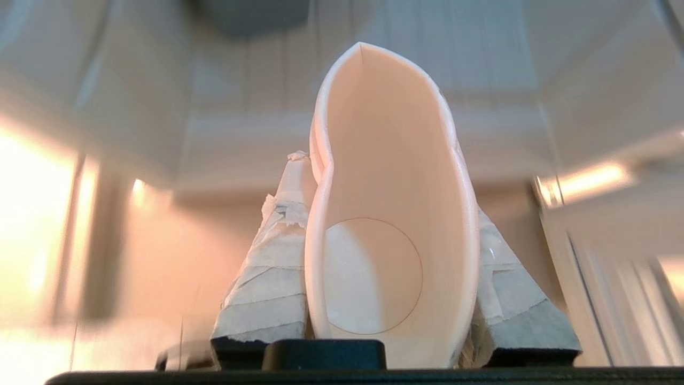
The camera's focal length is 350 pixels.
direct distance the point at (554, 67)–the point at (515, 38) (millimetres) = 49
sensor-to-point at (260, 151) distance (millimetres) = 274
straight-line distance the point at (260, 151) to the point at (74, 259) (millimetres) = 170
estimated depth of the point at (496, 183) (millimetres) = 304
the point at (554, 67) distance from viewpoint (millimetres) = 279
